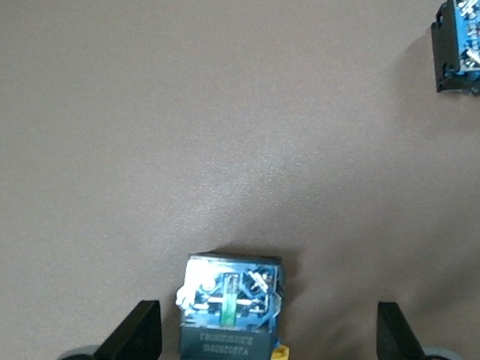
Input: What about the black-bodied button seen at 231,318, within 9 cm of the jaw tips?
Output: yes
